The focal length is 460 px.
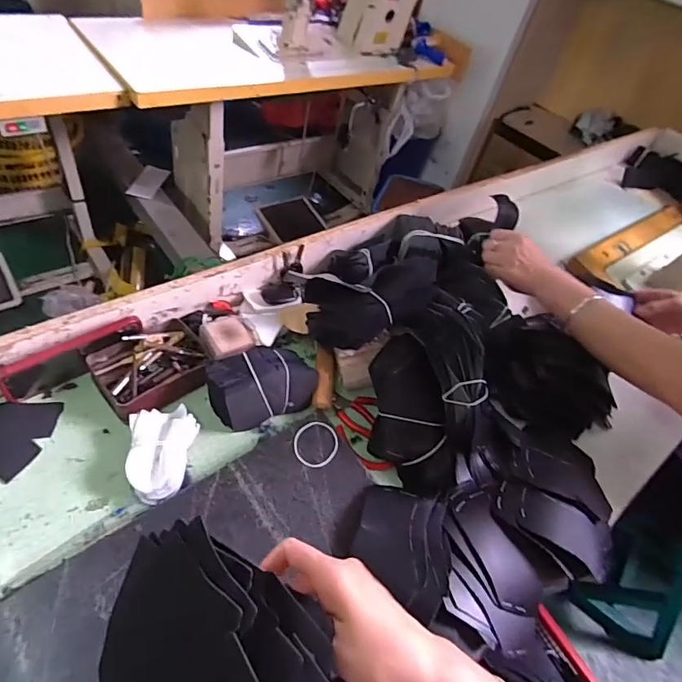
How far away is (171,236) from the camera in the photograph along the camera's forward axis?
1.55 m

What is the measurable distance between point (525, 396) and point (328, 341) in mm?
281

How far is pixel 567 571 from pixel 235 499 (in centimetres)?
36.7

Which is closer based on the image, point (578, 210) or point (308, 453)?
point (308, 453)

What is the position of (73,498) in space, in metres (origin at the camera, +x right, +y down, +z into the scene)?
(-0.291, 0.170, 0.499)

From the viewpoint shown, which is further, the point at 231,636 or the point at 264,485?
the point at 264,485

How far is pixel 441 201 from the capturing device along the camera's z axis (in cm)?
86.7

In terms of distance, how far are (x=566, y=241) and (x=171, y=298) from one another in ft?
3.24

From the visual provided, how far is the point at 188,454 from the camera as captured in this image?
55.2 cm

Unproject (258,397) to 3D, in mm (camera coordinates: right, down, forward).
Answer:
(-101, 67, 554)

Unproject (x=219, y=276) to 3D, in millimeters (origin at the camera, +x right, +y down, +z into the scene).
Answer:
(-172, -92, 639)

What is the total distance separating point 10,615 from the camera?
1.339ft

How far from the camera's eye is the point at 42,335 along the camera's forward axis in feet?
1.72

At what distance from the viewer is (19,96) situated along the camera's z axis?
3.401 ft

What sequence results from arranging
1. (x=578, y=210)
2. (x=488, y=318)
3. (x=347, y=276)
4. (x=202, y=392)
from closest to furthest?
(x=202, y=392) → (x=488, y=318) → (x=347, y=276) → (x=578, y=210)

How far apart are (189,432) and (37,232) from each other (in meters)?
1.58

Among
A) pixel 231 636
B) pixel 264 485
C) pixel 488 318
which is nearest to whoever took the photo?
pixel 231 636

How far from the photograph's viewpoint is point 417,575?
0.48m

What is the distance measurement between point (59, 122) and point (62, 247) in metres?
0.49

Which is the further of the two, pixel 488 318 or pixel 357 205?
pixel 357 205

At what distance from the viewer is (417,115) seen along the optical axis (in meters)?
1.97

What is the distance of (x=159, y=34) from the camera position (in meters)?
1.45

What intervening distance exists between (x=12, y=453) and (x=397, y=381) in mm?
450
